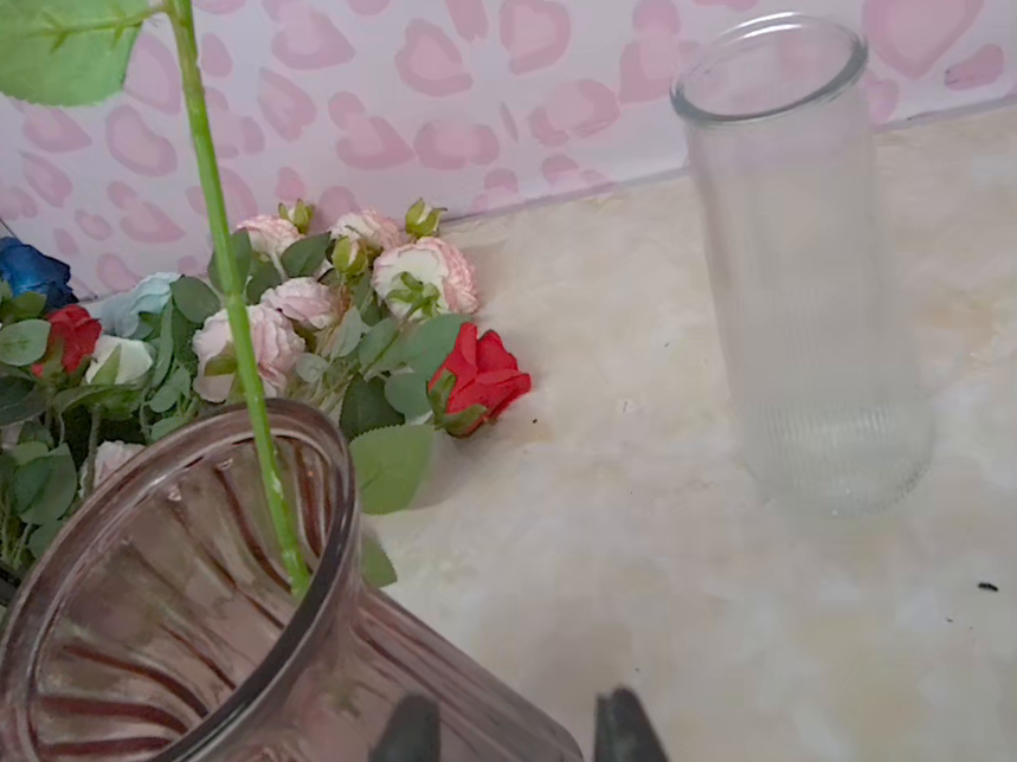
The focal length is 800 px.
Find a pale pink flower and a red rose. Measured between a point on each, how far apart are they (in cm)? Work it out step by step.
Pale pink flower: at (426, 258), depth ≈ 56.1 cm
Red rose: at (489, 381), depth ≈ 46.9 cm
Offset in the image plane ≈ 8.5 cm
Depth offset = 56.1 - 46.9 = 9.2 cm
Straight-line distance = √(offset in the image plane² + depth offset²) = √(8.5² + 9.2²) = 12.5 cm
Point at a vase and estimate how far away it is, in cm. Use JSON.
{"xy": [174, 682], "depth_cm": 20.9}
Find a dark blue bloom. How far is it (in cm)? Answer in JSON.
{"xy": [32, 272], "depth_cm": 58.2}
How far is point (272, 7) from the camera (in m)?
0.636
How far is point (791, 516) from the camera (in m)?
0.373
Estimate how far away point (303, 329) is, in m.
0.585
